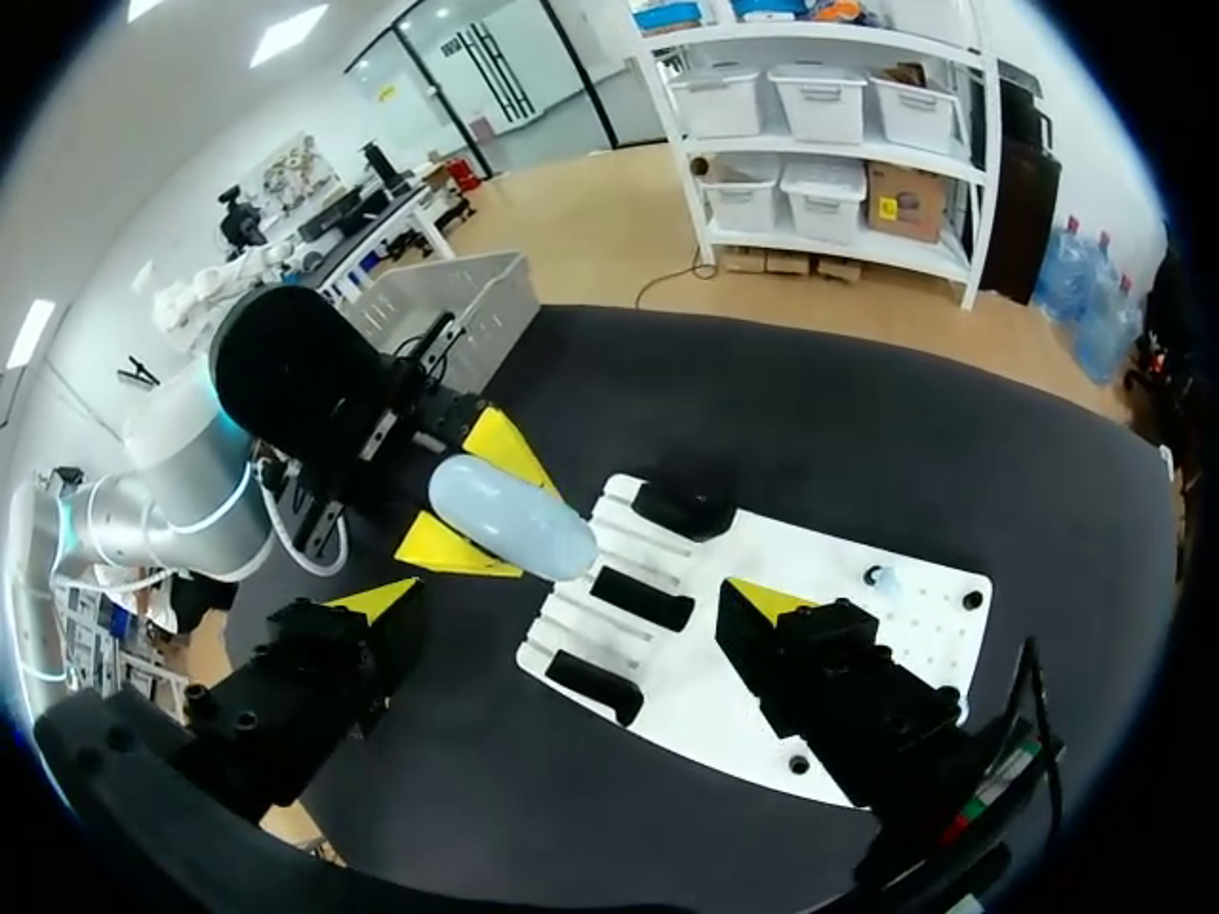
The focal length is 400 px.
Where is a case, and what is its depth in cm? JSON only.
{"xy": [511, 518], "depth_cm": 10.5}
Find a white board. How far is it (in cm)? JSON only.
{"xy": [690, 695], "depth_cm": 19.7}
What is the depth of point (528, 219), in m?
2.52
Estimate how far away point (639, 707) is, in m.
0.19
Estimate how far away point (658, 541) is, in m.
0.26
